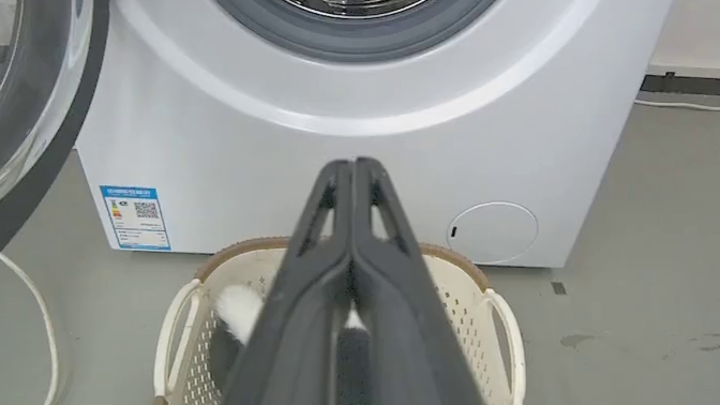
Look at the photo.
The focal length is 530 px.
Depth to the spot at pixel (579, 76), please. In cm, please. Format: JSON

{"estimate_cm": 51.2}

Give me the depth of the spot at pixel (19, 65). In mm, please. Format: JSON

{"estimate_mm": 357}

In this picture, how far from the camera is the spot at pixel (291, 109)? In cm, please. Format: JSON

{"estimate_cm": 56.7}

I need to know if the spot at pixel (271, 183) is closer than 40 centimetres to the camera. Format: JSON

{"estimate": false}

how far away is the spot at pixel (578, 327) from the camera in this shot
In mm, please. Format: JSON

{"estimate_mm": 683}

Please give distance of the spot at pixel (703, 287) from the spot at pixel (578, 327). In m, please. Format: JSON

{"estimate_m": 0.216}

